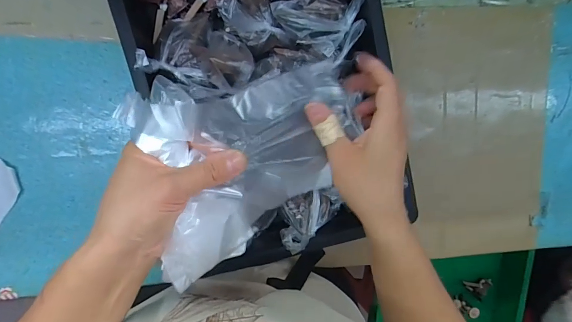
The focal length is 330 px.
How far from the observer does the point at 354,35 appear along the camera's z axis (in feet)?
1.402

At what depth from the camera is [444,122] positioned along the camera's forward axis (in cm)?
53.6

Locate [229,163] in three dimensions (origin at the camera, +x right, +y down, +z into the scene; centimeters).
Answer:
(-4.1, 0.2, 24.2)

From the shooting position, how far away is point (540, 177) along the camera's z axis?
56.5cm

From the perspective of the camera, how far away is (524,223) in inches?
22.70

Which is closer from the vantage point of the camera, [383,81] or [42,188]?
[383,81]

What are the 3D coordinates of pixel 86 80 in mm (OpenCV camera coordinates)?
(-285, -115, 475)

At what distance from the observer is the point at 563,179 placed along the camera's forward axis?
570 millimetres

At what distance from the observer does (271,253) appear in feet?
1.494

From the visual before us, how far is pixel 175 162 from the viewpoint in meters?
0.249

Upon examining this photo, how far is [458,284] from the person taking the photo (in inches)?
36.12

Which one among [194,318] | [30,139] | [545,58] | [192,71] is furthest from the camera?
[545,58]

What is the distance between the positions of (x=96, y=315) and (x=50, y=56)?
392 millimetres

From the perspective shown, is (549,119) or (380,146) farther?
(549,119)

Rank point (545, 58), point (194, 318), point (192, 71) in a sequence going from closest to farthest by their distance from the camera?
1. point (194, 318)
2. point (192, 71)
3. point (545, 58)

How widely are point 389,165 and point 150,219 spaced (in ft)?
0.596

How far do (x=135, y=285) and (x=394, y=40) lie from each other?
0.464m

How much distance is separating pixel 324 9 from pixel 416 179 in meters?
0.305

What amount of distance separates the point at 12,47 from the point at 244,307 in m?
0.481

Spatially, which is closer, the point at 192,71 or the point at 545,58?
the point at 192,71

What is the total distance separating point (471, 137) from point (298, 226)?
1.063ft

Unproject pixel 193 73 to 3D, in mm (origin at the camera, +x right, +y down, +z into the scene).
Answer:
(-118, -112, 424)

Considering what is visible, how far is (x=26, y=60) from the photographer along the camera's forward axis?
466 millimetres
